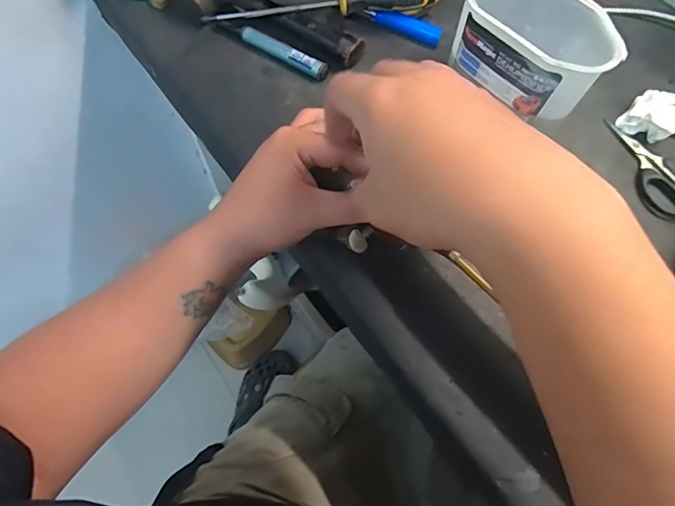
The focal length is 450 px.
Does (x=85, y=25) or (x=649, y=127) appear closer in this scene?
(x=649, y=127)

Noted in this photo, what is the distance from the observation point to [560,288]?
0.178 m

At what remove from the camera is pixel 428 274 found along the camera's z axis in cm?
38.3

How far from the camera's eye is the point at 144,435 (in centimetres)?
102.6

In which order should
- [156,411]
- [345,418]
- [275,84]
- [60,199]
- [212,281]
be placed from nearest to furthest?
[212,281]
[275,84]
[345,418]
[60,199]
[156,411]

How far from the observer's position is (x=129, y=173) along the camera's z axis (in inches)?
33.31

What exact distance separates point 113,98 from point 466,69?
1.834 ft

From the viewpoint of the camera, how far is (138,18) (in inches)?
19.84

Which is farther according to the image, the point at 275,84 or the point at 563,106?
the point at 275,84

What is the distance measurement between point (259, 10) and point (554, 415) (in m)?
0.458

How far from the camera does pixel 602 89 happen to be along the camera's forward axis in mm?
472

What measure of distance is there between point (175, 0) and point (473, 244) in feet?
1.572

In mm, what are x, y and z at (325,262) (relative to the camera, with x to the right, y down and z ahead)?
(-11, 8, 393)

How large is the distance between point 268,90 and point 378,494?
17.45 inches

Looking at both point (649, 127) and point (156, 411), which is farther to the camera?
point (156, 411)

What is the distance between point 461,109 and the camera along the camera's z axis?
0.708 ft

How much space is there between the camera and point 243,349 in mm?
1032

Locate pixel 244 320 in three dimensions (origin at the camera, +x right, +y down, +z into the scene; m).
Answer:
(-0.200, 0.144, 0.964)

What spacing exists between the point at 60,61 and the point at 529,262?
26.92 inches

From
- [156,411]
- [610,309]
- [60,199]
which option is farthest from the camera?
[156,411]

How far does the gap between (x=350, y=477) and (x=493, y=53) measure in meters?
0.436

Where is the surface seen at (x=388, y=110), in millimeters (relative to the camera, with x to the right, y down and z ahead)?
(25, -71, 222)

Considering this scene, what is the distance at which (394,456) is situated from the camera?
0.529 meters
